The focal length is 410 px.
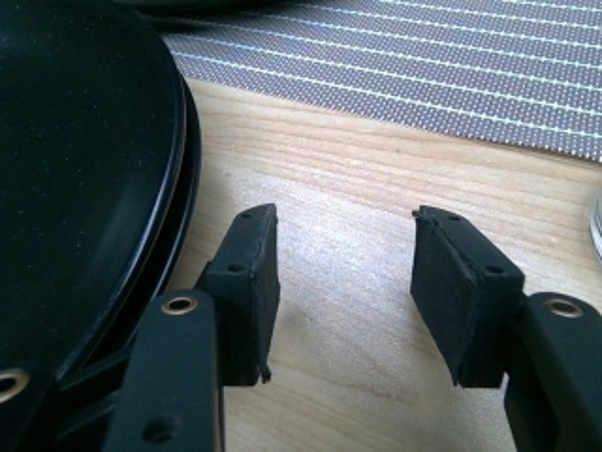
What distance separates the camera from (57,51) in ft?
0.519

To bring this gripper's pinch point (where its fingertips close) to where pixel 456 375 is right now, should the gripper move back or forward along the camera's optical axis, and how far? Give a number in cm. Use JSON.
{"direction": "back", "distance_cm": 3.5}

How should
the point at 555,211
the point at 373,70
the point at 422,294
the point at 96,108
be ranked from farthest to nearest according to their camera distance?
the point at 373,70, the point at 96,108, the point at 555,211, the point at 422,294

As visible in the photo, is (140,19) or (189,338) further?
(140,19)

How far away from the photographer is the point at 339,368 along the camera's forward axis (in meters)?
0.106

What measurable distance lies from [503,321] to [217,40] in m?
0.177

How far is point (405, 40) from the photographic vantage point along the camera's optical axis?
0.173 metres

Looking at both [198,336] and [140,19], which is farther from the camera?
[140,19]

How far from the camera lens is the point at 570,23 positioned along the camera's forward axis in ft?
0.541

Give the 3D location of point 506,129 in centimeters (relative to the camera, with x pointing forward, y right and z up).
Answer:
(13.9, 7.2, 3.4)

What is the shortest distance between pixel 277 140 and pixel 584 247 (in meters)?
0.105

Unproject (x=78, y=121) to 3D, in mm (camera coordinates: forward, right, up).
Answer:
(144, -78, 37)

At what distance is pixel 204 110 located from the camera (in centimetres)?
16.8

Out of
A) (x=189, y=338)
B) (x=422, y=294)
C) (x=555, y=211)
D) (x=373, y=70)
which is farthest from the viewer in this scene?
(x=373, y=70)

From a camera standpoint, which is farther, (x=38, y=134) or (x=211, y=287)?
(x=38, y=134)

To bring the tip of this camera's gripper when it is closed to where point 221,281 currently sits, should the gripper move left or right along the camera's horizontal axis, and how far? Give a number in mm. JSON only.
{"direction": "left", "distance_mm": 26}

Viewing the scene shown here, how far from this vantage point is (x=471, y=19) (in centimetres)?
17.5

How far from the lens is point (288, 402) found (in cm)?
10.3

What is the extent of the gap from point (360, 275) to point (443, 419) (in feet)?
0.139

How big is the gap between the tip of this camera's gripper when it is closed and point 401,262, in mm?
19

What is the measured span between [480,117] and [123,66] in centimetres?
12.5

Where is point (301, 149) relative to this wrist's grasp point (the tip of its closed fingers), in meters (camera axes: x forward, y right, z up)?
(0.037, -0.012, 0.036)

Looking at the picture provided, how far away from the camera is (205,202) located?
0.467ft

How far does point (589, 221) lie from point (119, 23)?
0.165 meters

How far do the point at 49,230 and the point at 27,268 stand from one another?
1.3 cm

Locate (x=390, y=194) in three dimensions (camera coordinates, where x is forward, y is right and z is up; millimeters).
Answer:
(133, 29, 10)

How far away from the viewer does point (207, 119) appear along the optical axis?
0.165m
